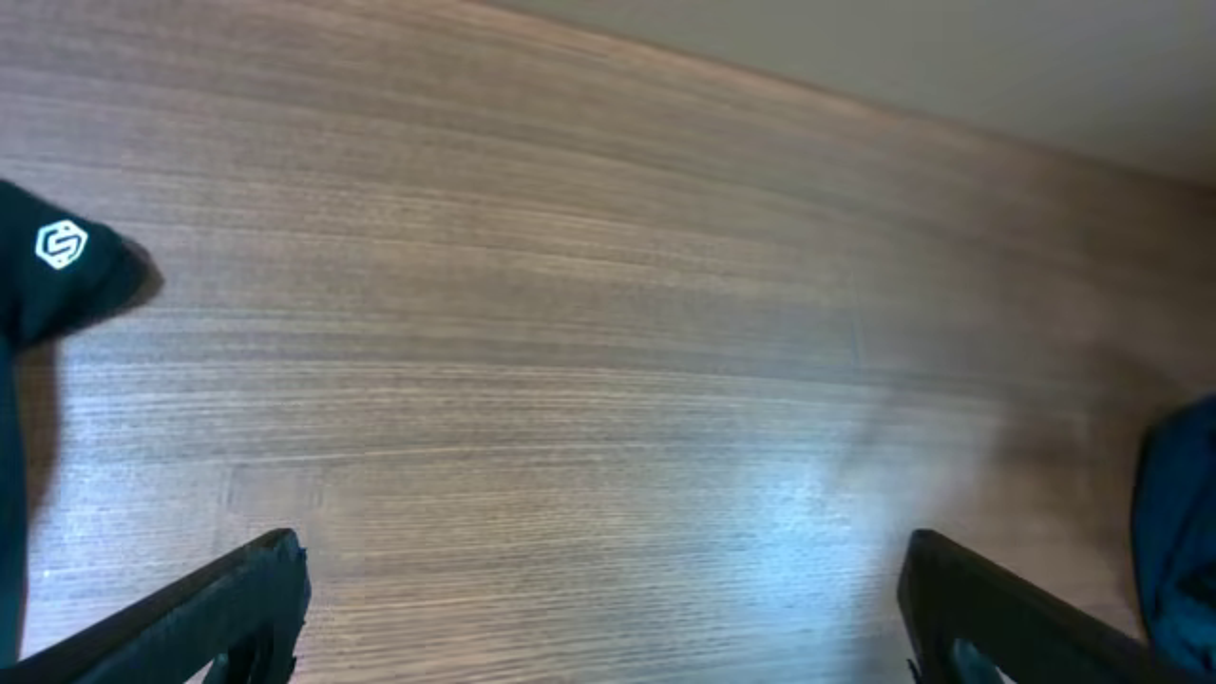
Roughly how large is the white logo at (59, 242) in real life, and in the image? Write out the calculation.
Physical span ~ 1.8 cm
Edges: (45, 262), (73, 225)
Span in pixels = sqrt((73 - 45)**2 + (262 - 225)**2) = 46 px
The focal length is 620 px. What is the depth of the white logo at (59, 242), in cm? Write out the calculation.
Distance from the camera = focal length * physical span / span in pixels = 620 * 1.8 / 46 = 24.3 cm
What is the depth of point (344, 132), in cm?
32.9
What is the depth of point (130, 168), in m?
0.29
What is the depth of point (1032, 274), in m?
0.51
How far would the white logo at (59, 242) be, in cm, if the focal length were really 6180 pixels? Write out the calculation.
Distance from the camera = focal length * physical span / span in pixels = 6180 * 1.8 / 46 = 241.8 cm
